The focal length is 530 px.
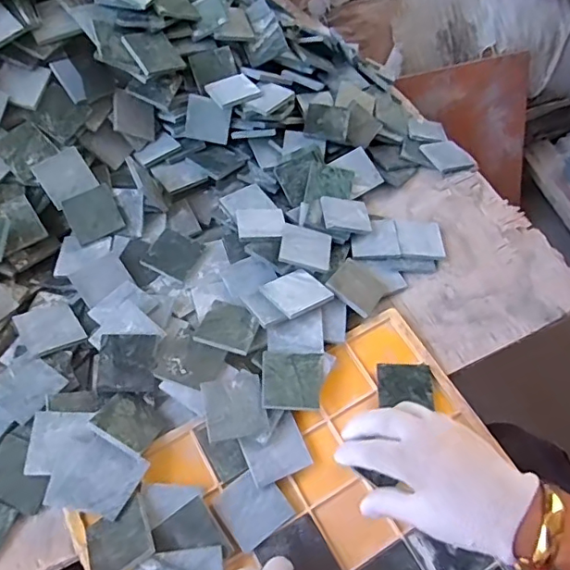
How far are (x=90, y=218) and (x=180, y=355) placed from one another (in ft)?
0.610

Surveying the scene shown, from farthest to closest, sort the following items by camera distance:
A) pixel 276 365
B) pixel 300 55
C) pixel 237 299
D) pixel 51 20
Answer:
1. pixel 300 55
2. pixel 51 20
3. pixel 237 299
4. pixel 276 365

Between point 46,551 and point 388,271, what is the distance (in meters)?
0.388

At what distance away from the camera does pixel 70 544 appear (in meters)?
0.420

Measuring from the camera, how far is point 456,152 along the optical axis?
0.641 metres

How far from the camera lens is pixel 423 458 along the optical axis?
34.0cm

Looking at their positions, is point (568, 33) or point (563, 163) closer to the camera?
point (568, 33)

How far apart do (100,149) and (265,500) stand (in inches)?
15.98

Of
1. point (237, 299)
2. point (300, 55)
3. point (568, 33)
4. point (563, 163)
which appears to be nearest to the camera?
point (237, 299)

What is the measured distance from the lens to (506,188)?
1.153m

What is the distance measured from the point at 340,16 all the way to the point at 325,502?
32.28 inches

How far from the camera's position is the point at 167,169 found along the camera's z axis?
1.949 feet

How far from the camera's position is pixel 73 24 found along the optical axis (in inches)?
21.50

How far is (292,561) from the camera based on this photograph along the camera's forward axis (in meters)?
0.400

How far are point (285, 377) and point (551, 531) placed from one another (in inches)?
8.52

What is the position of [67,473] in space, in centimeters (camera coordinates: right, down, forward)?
(-17.0, 14.6, 41.0)

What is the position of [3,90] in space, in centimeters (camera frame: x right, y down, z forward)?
(-28.8, -19.9, 53.8)

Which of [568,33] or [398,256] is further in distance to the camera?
[568,33]

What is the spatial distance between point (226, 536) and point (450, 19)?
96.8 centimetres

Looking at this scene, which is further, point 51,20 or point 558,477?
point 51,20

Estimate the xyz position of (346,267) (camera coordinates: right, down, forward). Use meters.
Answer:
(0.060, -0.017, 0.510)

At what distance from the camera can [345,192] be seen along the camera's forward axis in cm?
57.9

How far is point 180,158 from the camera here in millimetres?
601
